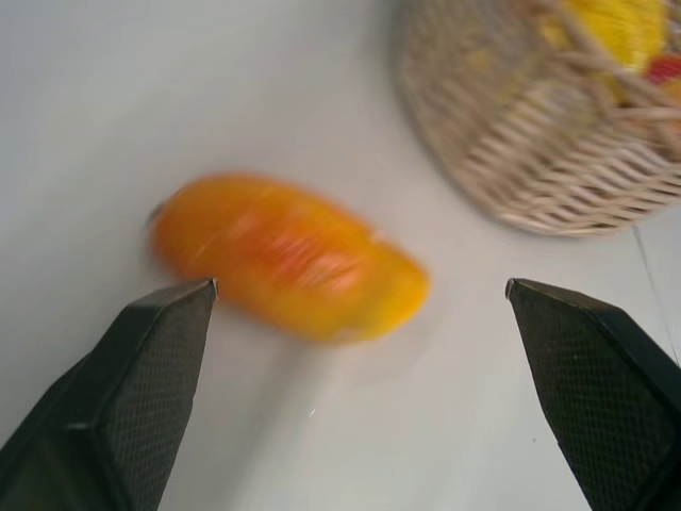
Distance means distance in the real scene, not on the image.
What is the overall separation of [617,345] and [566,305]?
0.045 ft

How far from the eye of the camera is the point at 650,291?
0.27 metres

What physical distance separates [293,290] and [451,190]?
131mm

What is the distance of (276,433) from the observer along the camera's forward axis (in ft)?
0.55

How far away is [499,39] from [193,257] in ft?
0.51

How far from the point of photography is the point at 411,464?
0.585 ft

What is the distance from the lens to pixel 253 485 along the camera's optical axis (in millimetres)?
157

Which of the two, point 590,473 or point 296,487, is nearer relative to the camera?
point 590,473

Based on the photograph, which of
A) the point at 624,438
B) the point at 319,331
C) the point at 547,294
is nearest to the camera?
the point at 624,438

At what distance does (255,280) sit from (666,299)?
278mm

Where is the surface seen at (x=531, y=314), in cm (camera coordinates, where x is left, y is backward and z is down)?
(-4.3, -9.2, 1.3)

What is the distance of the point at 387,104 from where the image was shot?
0.25 meters

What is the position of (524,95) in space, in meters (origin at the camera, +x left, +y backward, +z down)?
(-0.081, -0.178, -0.068)

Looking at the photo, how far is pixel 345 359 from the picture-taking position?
0.19 metres

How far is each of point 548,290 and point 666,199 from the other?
166 millimetres

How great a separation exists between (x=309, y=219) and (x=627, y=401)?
11.1 centimetres

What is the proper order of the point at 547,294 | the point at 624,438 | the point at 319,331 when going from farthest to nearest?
the point at 319,331
the point at 547,294
the point at 624,438

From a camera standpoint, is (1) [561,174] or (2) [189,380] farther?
(1) [561,174]

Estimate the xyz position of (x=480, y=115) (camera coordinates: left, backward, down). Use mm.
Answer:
(-70, -200, -67)

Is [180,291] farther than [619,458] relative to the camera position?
Yes

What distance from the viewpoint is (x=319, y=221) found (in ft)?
0.51

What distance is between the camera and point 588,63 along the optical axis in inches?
6.11

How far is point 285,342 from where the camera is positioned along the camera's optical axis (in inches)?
7.11
